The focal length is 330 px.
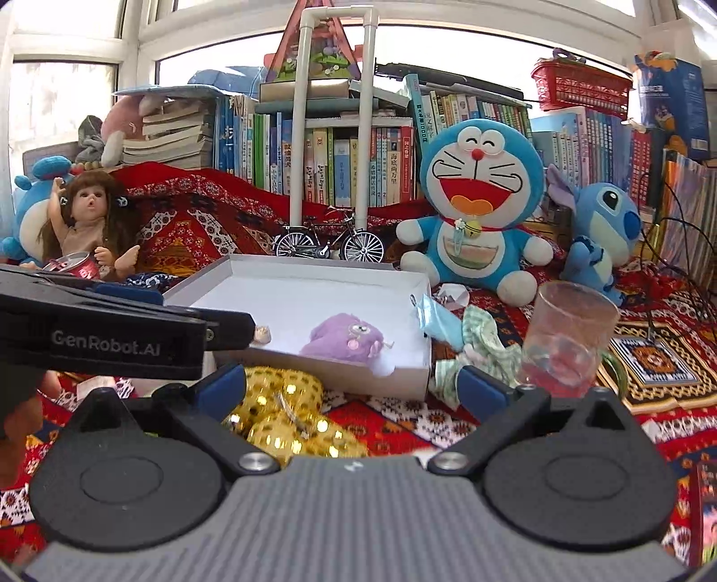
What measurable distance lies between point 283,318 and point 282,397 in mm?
177

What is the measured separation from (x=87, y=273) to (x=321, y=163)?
1.391ft

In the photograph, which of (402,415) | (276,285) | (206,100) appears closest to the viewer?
(402,415)

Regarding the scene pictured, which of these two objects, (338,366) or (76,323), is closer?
(76,323)

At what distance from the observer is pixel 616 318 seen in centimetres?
18.6

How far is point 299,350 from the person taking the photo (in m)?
0.317

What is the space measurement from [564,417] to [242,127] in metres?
0.592

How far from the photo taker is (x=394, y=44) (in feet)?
1.987

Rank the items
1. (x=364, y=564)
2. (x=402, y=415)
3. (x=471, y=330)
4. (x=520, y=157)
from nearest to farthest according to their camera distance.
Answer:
(x=364, y=564), (x=402, y=415), (x=471, y=330), (x=520, y=157)

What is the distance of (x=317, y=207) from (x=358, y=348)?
1.157ft

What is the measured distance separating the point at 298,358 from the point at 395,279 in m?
0.233

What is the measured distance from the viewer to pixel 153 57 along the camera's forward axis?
64.3 cm

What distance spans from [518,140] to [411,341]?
28.6 cm

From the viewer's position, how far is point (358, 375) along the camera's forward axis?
256 millimetres

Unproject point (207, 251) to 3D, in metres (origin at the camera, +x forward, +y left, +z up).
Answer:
(0.546, 0.258, 0.060)

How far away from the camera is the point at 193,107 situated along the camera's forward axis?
1.647ft

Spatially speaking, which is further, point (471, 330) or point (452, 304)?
point (452, 304)

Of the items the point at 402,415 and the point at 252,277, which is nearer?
the point at 402,415

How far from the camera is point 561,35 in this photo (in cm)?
49.3

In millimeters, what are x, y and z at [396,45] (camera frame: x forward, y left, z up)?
(605, -95, 539)

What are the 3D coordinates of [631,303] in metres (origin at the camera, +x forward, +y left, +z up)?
(0.406, -0.452, -0.030)

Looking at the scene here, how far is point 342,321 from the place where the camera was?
0.305m

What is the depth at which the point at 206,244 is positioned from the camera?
1.799ft
